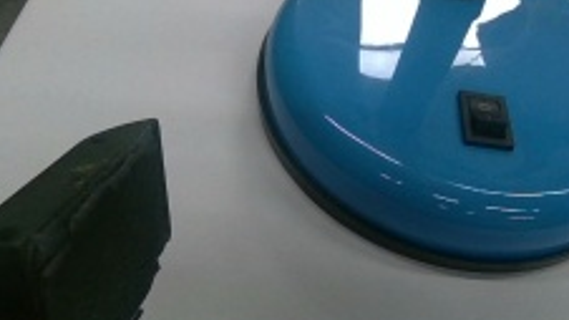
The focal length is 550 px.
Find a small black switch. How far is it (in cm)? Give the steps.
Location: (487, 119)
Endpoints: (461, 120), (509, 120)
Size in pixels = 509 - 461 = 48 px
Actual size ≈ 1.5 cm
Depth = focal length × actual size / size in pixels = 550 × 1.5 / 48 = 17.2 cm
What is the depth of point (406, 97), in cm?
16.8
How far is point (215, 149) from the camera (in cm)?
17.2
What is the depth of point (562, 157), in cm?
16.3
